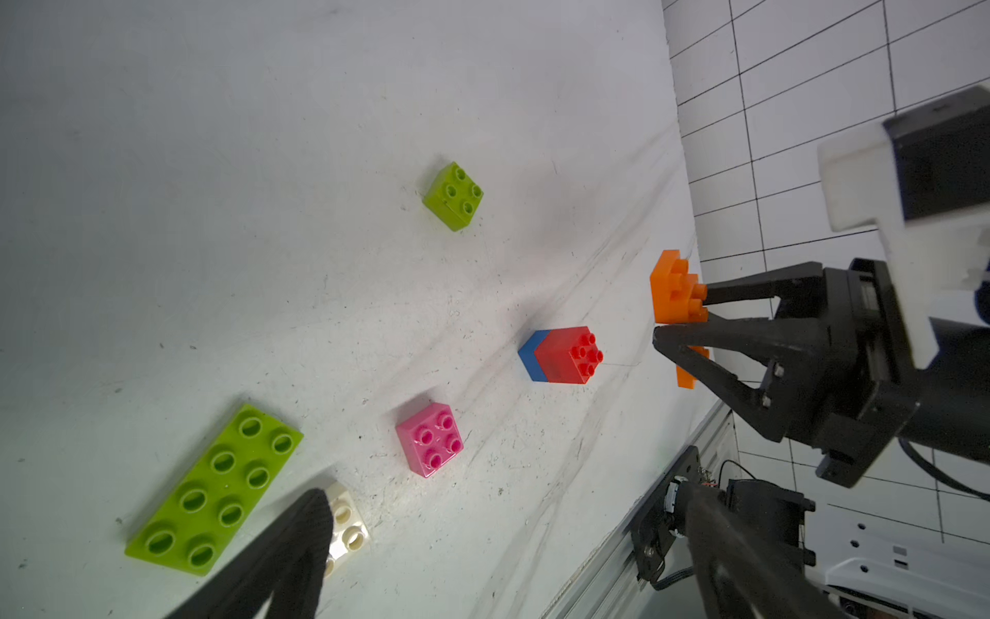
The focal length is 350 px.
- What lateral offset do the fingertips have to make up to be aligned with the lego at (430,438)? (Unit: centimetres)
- Left by 5.1 cm
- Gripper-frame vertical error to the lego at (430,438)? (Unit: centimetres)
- Down by 7.8 cm
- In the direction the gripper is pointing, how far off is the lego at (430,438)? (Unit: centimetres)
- 10.0 cm
